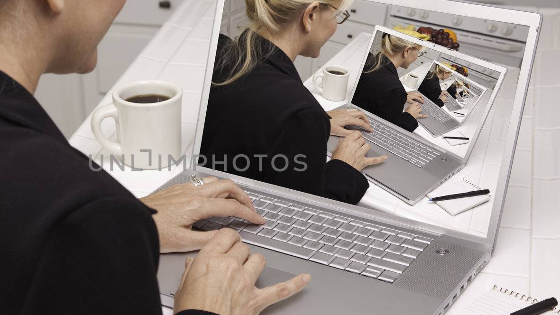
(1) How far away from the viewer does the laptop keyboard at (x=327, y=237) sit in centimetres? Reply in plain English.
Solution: Its depth is about 120.3 centimeters.
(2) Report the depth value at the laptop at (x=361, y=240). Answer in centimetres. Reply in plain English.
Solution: Depth: 119.5 centimeters.
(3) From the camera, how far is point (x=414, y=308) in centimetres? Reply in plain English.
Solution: Close to 109.2 centimeters.
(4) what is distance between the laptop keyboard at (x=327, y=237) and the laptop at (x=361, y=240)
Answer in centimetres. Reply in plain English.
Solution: Estimated: 3.4 centimeters.
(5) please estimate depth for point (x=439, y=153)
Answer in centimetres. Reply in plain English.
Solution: 123.9 centimeters.
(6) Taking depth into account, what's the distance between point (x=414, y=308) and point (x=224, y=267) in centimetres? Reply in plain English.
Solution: Around 18.1 centimeters.
